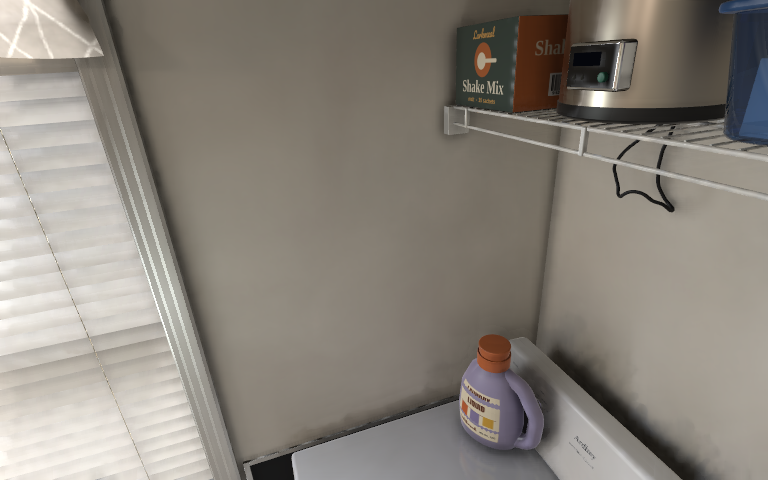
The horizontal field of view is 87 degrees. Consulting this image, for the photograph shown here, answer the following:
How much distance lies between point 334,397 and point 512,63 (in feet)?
2.831

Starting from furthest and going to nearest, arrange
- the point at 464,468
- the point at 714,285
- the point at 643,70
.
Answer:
the point at 464,468, the point at 714,285, the point at 643,70

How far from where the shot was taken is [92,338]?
2.845 feet

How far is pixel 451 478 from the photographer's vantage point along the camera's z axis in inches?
35.75

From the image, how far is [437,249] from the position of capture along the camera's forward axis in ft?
3.219

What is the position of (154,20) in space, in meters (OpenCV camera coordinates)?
(-0.365, -0.349, 0.643)

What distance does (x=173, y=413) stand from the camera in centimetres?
98.7

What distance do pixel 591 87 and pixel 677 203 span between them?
365 millimetres

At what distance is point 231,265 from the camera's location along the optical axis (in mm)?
830

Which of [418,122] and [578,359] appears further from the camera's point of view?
[578,359]

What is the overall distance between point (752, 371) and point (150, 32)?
1.121 meters

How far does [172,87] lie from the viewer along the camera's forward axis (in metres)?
0.684

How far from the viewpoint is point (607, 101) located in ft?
1.694

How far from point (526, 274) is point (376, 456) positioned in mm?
604

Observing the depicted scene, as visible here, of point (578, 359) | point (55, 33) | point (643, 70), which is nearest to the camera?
point (643, 70)

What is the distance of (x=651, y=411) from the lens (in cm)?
86.8

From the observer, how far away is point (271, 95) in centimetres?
73.8

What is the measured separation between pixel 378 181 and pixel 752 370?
732 mm

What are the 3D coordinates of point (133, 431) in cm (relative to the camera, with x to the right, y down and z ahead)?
(-60.5, 46.2, 97.8)

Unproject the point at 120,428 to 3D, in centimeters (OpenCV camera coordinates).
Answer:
(-62.2, 44.5, 95.5)

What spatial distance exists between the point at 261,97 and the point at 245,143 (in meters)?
0.089

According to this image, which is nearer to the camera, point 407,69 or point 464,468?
point 407,69

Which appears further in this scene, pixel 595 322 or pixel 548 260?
pixel 548 260
